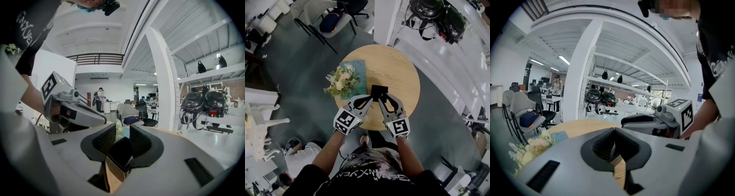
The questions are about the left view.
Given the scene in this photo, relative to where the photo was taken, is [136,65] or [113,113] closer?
[136,65]

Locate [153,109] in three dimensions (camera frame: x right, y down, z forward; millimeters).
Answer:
(1143, 469, 2023)

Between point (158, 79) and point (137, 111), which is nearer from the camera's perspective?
point (158, 79)

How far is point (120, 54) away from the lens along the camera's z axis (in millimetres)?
3162

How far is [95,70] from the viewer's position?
9.295 ft

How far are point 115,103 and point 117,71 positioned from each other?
2.177 metres

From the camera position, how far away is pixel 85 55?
276.4 centimetres

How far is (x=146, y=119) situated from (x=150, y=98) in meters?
3.503

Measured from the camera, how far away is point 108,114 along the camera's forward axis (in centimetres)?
345.4

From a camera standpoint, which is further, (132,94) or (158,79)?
(132,94)

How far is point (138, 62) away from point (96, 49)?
5281 mm

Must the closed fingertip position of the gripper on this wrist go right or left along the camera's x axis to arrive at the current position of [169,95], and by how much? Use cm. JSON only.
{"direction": "right", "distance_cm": 61.7}

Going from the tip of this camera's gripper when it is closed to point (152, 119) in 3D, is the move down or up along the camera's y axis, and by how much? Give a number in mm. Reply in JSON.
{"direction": "down", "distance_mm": 722}

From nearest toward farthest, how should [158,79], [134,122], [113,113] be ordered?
1. [158,79]
2. [134,122]
3. [113,113]

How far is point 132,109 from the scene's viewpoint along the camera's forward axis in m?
1.434

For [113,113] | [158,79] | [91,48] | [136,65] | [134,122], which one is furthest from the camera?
[91,48]

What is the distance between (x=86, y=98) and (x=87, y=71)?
1.979 m

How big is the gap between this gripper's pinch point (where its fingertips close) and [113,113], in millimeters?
3734

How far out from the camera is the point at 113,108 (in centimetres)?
407.3

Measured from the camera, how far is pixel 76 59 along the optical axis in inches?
104.51

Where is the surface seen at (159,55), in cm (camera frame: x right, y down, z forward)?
(56.7, -64.1, 68.2)

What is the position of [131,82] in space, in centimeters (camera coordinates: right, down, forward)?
(67.5, -111.8, 452.4)

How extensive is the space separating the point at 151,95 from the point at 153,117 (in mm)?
3946

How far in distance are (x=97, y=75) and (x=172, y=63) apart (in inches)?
166.34

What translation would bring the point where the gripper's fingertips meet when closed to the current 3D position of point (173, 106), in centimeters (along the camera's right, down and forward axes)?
(69.2, 8.3, 52.2)

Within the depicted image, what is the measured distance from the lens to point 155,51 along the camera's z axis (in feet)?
2.415

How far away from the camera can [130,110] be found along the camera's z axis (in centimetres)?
142.4
